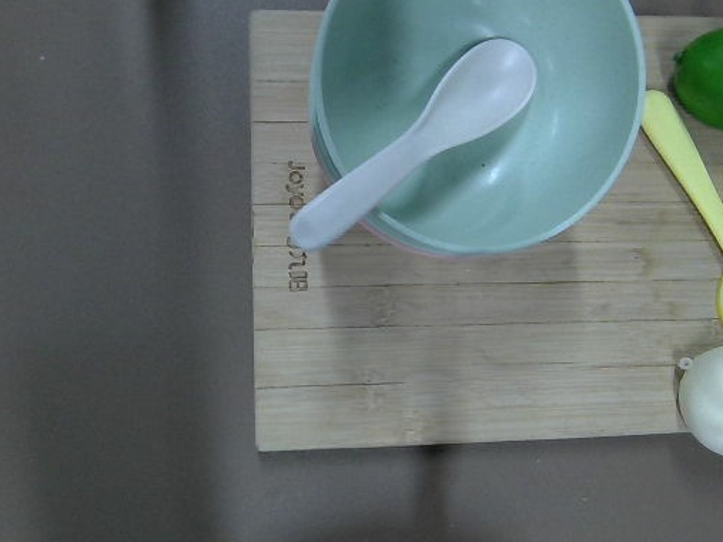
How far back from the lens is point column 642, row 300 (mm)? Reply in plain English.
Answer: The camera is separated from point column 642, row 300 by 370 millimetres.
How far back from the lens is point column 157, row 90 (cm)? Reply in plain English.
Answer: Point column 157, row 90 sits 36.7 centimetres from the camera.
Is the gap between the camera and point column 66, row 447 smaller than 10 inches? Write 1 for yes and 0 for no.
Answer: 0
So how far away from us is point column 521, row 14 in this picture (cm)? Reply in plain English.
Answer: Point column 521, row 14 appears at a camera distance of 29.8 centimetres.
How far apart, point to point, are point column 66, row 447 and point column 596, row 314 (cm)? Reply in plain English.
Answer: As the crow flies, point column 66, row 447 to point column 596, row 314 is 29.6 centimetres.
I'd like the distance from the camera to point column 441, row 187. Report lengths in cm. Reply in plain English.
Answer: The camera sees point column 441, row 187 at a depth of 30.4 centimetres.
